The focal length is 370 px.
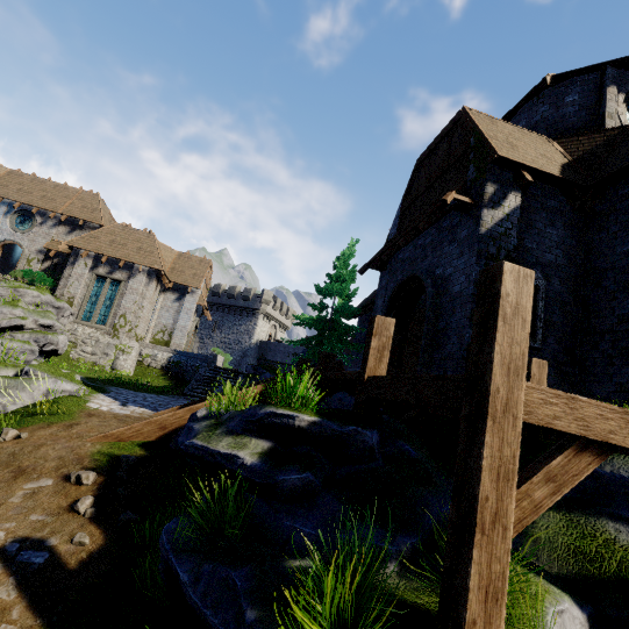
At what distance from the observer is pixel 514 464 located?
10.2 ft

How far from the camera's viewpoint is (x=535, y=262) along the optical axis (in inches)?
364

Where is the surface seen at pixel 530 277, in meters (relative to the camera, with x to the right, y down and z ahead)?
(1.97, -0.35, 3.44)

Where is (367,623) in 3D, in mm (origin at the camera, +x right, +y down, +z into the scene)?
(426, 2494, 3091)

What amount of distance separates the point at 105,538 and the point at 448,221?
10407mm

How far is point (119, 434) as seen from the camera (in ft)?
25.6

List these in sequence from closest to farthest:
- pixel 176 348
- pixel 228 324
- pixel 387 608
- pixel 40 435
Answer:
pixel 387 608
pixel 40 435
pixel 176 348
pixel 228 324

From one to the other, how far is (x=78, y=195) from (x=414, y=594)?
120 ft

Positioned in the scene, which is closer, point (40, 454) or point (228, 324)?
point (40, 454)

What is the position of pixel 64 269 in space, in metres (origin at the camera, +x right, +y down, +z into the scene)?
(-19.78, -3.62, 28.80)

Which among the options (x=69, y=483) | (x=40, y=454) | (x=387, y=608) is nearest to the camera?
(x=387, y=608)

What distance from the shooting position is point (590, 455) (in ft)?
11.2

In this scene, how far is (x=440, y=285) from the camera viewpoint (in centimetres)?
1010

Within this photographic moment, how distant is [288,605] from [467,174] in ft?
33.5

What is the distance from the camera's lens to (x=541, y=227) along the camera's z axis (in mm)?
9470

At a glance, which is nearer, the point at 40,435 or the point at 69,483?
the point at 69,483

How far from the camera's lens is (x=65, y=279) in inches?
1021

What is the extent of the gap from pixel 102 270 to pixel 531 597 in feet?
96.8

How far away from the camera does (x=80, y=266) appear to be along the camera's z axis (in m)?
26.1

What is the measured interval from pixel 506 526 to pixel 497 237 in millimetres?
7386

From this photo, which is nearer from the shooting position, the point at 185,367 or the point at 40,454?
the point at 40,454

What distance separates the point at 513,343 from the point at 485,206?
6.76m

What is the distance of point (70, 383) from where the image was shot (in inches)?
429
